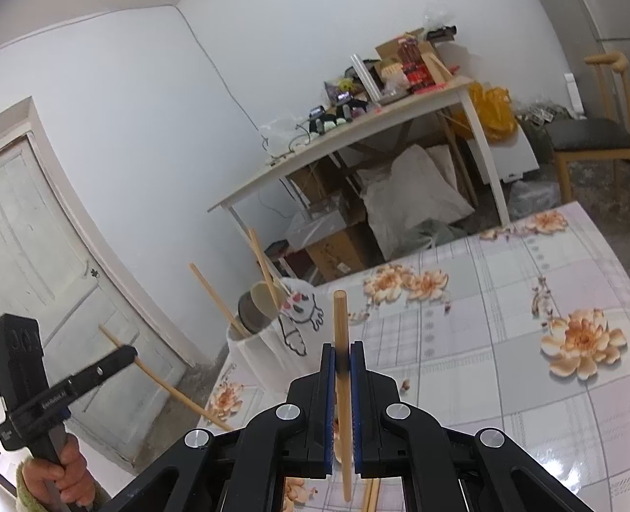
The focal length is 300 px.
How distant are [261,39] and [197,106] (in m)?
0.749

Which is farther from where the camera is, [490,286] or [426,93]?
[426,93]

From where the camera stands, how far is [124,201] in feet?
4.738

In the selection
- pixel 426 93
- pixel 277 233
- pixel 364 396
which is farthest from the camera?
pixel 277 233

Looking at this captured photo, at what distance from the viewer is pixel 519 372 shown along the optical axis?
0.823 feet

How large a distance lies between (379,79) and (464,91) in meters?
0.989

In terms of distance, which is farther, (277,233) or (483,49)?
(277,233)

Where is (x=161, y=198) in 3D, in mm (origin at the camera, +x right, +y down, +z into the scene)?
(-954, -367, 1650)

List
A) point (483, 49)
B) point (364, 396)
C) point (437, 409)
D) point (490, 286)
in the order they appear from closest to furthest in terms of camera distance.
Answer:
point (364, 396)
point (437, 409)
point (490, 286)
point (483, 49)

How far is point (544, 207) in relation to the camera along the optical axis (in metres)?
1.121

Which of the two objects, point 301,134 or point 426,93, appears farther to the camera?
point 301,134

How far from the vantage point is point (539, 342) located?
261mm

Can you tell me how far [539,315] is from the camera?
288mm

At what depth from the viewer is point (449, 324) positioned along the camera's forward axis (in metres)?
0.372

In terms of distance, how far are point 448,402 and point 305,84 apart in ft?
7.666

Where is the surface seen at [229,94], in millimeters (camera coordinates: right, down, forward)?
(-785, -1441, 2314)

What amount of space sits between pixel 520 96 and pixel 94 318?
2.992 metres

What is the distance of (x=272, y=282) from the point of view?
1.131ft

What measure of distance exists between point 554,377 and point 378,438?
285mm

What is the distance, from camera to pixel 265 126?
4.557 feet

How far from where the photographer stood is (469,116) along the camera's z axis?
745 mm

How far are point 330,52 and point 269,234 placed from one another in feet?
4.873

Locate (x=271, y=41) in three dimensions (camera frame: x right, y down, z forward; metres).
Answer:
(-0.395, -1.727, 1.928)
